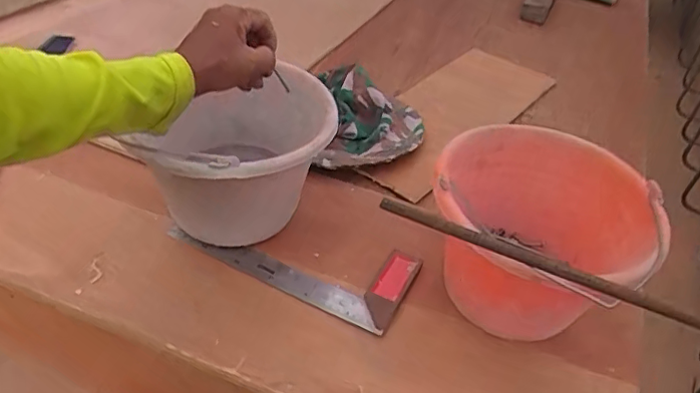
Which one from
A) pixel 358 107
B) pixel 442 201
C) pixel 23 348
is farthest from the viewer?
pixel 358 107

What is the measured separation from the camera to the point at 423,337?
2.047ft

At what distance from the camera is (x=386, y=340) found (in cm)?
61.9

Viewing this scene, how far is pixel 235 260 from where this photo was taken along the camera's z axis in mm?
678

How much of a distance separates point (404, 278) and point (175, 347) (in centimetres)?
27.3

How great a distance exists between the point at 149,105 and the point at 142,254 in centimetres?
24.6

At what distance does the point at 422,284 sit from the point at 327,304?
120mm

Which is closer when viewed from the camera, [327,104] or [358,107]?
[327,104]

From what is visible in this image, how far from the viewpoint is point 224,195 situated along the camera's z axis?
0.644 m

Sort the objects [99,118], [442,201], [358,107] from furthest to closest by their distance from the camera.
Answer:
[358,107] → [442,201] → [99,118]

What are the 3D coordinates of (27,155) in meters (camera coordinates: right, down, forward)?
(-0.254, -0.032, 0.439)

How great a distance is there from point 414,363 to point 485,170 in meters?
0.256

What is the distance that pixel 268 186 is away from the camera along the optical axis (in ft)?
2.021

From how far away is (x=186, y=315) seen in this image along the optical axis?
24.72 inches

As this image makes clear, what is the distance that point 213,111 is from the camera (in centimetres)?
77.2

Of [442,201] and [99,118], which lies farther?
[442,201]

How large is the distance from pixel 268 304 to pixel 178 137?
297 mm

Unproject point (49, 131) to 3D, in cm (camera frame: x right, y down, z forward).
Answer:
(-23.7, -5.1, 44.1)

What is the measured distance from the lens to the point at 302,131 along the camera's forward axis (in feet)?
2.349

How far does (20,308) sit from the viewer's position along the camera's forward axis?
66.4 cm

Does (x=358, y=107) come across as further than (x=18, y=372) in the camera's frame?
Yes

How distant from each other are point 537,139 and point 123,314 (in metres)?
0.505

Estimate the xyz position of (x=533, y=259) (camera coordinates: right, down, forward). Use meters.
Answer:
(0.135, 0.046, 0.412)
